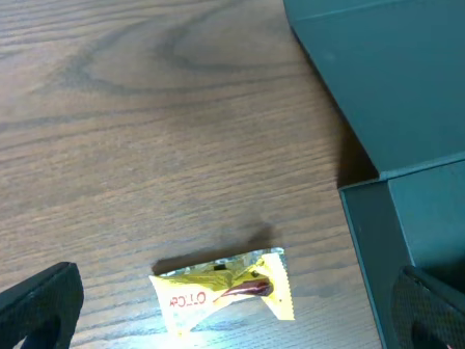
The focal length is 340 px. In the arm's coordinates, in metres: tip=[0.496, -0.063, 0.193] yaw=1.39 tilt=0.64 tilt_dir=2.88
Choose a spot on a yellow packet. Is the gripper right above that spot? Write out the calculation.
Yellow packet: at (202, 287)
Spot straight below the gripper: (217, 242)
Error right in the image ≈ -0.012 m
Error up in the image ≈ -0.031 m
Image right, in the arm's axes = (cos(yaw), sin(yaw)) = (cos(1.39), sin(1.39)) = (0.180, 0.984)
Image up, in the arm's axes = (-sin(yaw), cos(yaw)) = (-0.984, 0.180)
Move = error right · image right + error up · image up = -0.012 · (0.180, 0.984) + (-0.031) · (-0.984, 0.180) = (0.028, -0.017) m
New position = tip + move = (0.496, -0.063) + (0.028, -0.017) = (0.524, -0.080) m
Length of the move = √(0.028² + (-0.017)²) = 0.033 m
Lined up (within 0.02 m)? 0.033 ≥ 0.02, so no
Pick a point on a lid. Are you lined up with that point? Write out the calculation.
Lid: at (442, 72)
Spot straight below the gripper: (217, 242)
Error right in the image ≈ 0.178 m
Error up in the image ≈ 0.138 m
Image right, in the arm's axes = (cos(yaw), sin(yaw)) = (cos(1.39), sin(1.39)) = (0.180, 0.984)
Image up, in the arm's axes = (-sin(yaw), cos(yaw)) = (-0.984, 0.180)
Move = error right · image right + error up · image up = 0.178 · (0.180, 0.984) + 0.138 · (-0.984, 0.180) = (-0.104, 0.200) m
New position = tip + move = (0.496, -0.063) + (-0.104, 0.200) = (0.392, 0.137) m
Length of the move = √((-0.104)² + 0.200²) = 0.225 m
Lined up (within 0.02 m)? 0.225 ≥ 0.02, so no
